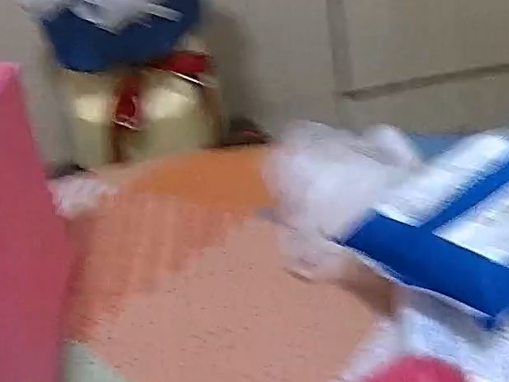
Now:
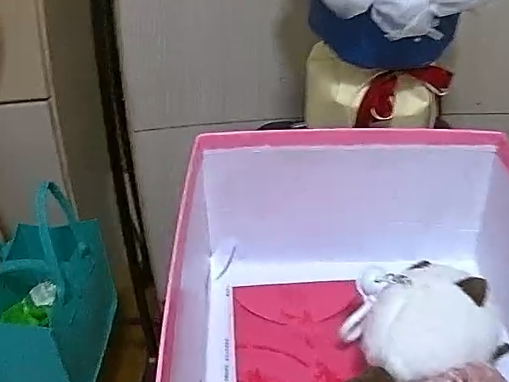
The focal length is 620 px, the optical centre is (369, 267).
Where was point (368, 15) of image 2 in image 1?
[67, 7]
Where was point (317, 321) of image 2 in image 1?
out of view
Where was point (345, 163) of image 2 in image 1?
out of view
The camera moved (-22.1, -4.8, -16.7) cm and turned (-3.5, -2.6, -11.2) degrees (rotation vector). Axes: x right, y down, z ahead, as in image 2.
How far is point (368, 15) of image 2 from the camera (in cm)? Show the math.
Same point in image 1: (67, 7)
Lens distortion: too large to triangulate
Depth by eye ≈ 70.5 cm
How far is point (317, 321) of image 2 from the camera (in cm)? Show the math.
Same point in image 1: out of view, so can't triangulate
Depth by eye ≈ 40.4 cm
